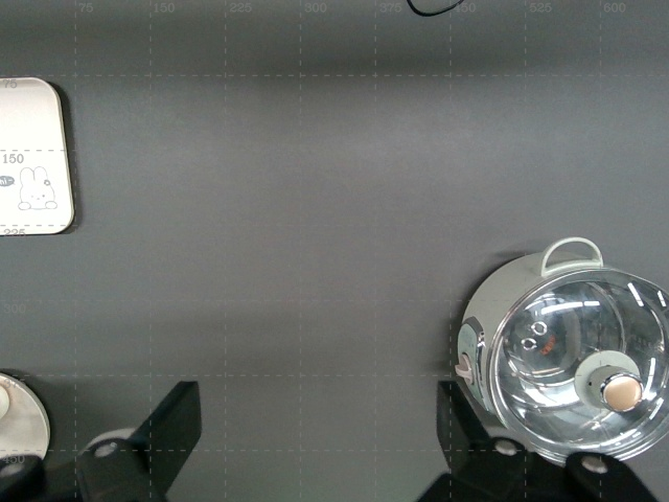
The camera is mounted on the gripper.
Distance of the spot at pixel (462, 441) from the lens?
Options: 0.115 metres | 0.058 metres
0.115 metres
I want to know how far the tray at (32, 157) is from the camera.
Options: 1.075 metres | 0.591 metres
0.591 metres
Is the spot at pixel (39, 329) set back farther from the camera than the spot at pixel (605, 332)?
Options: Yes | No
Yes
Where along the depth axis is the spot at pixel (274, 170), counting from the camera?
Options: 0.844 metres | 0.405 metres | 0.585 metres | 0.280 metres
0.585 metres
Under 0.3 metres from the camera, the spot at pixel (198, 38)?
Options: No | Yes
No
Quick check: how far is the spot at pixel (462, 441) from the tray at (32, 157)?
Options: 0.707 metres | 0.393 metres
0.707 metres
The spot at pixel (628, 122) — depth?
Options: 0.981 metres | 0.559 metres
0.559 metres
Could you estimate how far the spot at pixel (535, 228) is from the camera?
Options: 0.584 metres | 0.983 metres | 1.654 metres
0.584 metres
